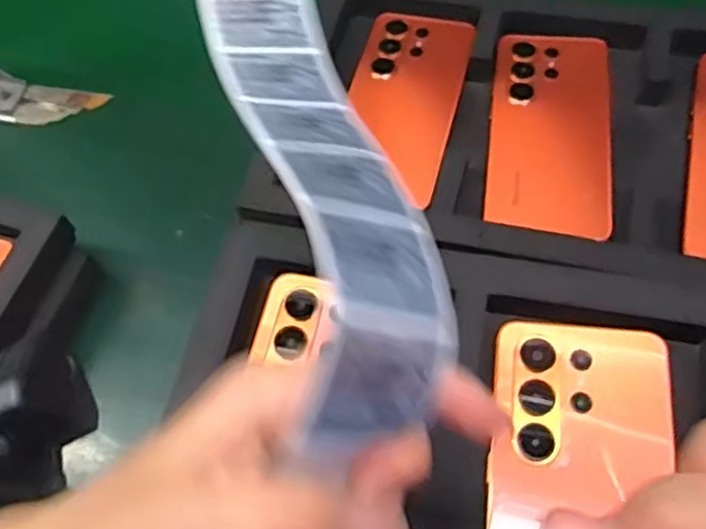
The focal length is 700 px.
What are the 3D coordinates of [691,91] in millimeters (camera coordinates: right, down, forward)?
(229, -117, 467)

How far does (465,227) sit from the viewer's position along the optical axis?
16.40 inches

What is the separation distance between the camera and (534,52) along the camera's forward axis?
495 millimetres

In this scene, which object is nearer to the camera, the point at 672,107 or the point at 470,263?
the point at 470,263

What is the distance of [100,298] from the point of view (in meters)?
0.503

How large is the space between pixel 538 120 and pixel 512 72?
0.045 metres

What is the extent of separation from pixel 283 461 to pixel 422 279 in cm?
6.4

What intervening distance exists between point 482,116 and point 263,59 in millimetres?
233

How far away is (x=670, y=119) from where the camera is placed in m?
0.458

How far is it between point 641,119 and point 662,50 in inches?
2.33

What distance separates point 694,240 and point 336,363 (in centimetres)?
31.4

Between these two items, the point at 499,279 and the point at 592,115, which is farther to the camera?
the point at 592,115

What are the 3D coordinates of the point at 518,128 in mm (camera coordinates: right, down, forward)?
(111, -91, 464)

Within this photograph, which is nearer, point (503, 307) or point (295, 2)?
point (295, 2)

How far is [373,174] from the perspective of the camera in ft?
0.744

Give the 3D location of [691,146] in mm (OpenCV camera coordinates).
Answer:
(218, -76, 445)

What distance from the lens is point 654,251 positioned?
1.271ft

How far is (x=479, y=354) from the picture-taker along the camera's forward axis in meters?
0.322

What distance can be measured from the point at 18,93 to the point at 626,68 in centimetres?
49.2

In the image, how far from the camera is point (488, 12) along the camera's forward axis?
0.493m

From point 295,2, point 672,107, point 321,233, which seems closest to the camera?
point 321,233

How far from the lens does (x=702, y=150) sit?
1.451 ft

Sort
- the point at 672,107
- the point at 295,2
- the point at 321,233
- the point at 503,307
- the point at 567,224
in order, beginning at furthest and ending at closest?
1. the point at 672,107
2. the point at 567,224
3. the point at 503,307
4. the point at 295,2
5. the point at 321,233
